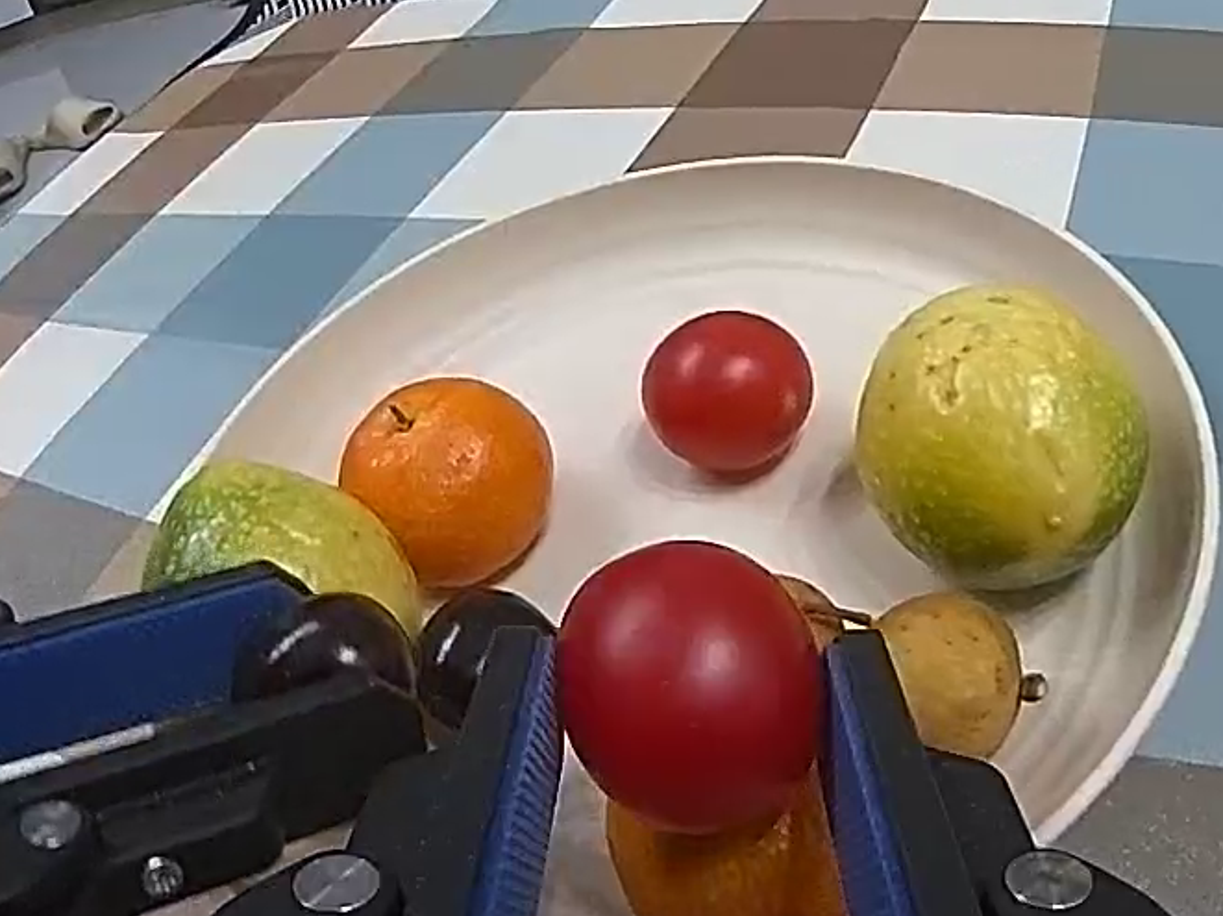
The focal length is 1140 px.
I'd like to know the width of the red tomato at [687, 661]. Reply in plain English.
I'd estimate 1.1 inches.
For this image, determine the depth of the red tomato at [687, 661]. Reply in plain English.
The red tomato at [687, 661] sits about 4.2 inches away.
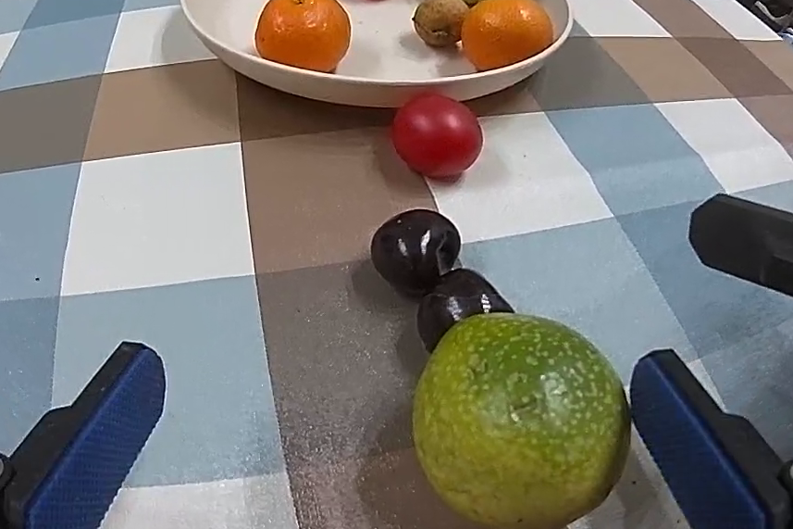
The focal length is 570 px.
For this image, determine the depth of the red tomato at [434, 133]. Reply in plain English.
The red tomato at [434, 133] sits about 7.9 inches away.
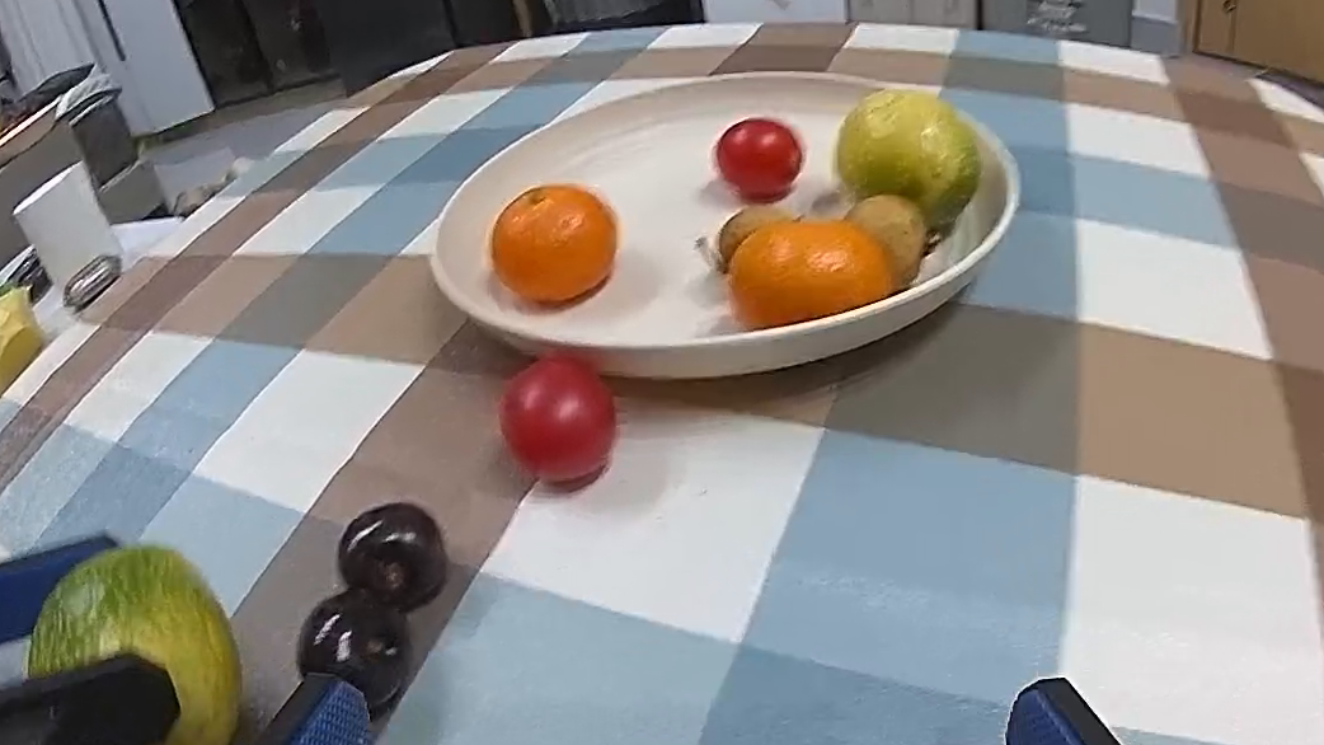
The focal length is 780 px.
For this image, determine the depth of the large orange at [557, 233]. Reply in plain English.
The large orange at [557, 233] sits about 9.0 inches away.
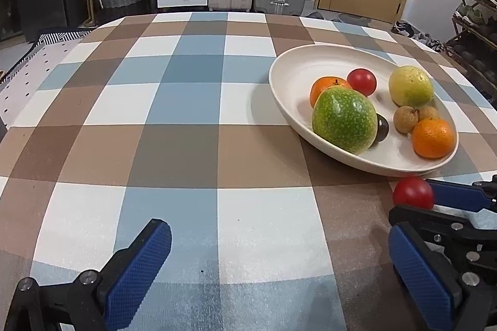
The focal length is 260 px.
For this image, determine the depth of the green fruit at [344, 118]. Reply in plain English.
The green fruit at [344, 118] sits about 6.9 inches away.
